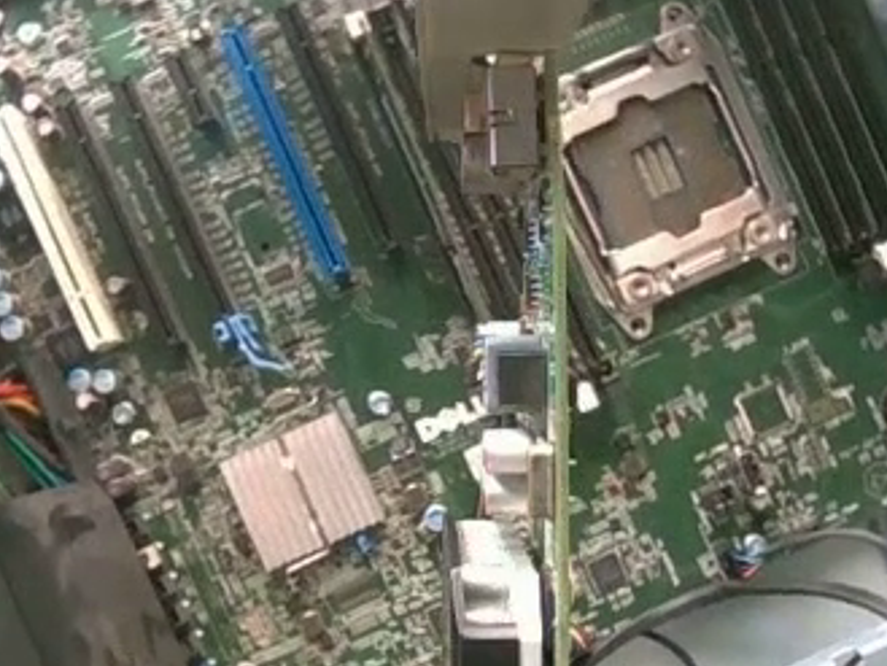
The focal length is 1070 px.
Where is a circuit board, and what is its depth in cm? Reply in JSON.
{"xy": [723, 421], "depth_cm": 37.3}
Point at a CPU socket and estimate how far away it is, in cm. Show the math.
Position in the image: (683, 198)
Opposite edges: (607, 57), (708, 278)
Span in the image = sqrt((708 - 607)**2 + (278 - 57)**2) = 243 px
Actual span ~ 8.4 cm
Depth = focal length * actual span / span in the image = 1070 * 8.4 / 243 = 37.0 cm
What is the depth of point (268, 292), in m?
0.37
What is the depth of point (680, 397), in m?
0.37
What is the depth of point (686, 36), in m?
0.36
